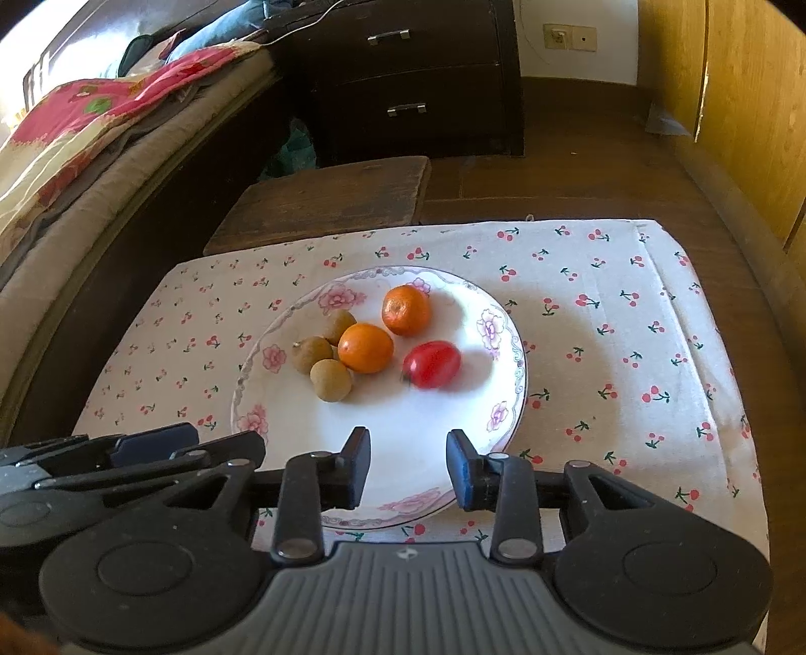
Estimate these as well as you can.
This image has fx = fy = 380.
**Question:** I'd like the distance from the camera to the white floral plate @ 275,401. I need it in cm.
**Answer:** 24.7 cm

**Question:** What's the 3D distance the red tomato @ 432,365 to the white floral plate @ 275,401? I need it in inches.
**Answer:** 4.4 in

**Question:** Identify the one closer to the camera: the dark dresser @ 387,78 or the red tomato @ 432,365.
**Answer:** The red tomato

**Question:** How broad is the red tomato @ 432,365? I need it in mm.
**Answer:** 35 mm

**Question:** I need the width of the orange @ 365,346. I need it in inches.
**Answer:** 1.4 in

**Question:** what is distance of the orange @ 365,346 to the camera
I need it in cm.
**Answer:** 23.5 cm

